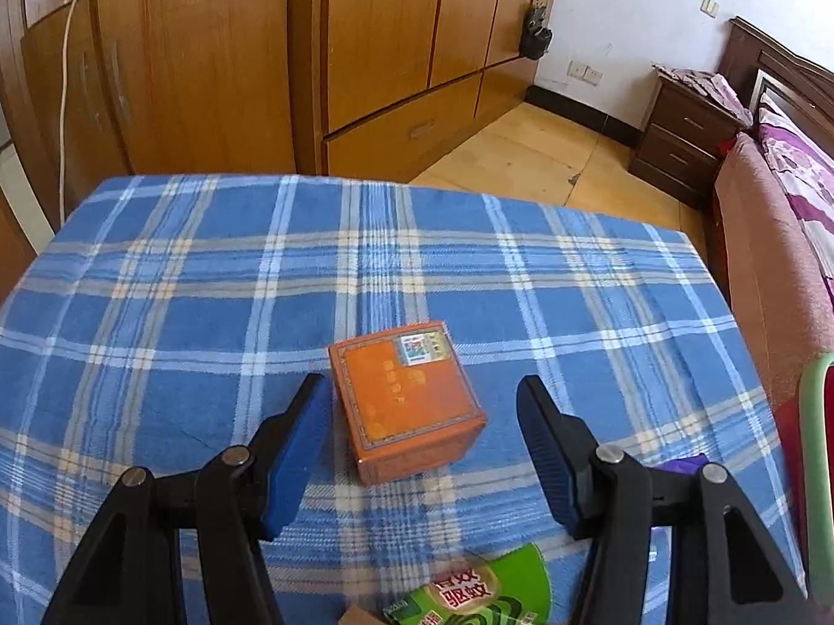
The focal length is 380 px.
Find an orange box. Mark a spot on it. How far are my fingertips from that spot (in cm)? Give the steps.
Where the fingertips would meet: at (427, 382), depth ≈ 13.1 cm
Orange box: at (407, 407), depth ≈ 11.5 cm
Ahead = object depth − fingertip depth = 11.5 − 13.1 = -1.6 cm
Right of the fingertips ≈ -0.6 cm
Down from the fingertips ≈ 0.4 cm
Distance = √(ahead² + right² + down²) = √((-1.6)² + (-0.6)² + 0.4²) = 1.8 cm
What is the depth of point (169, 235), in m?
0.213
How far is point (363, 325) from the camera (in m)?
0.192
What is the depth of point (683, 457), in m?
0.157
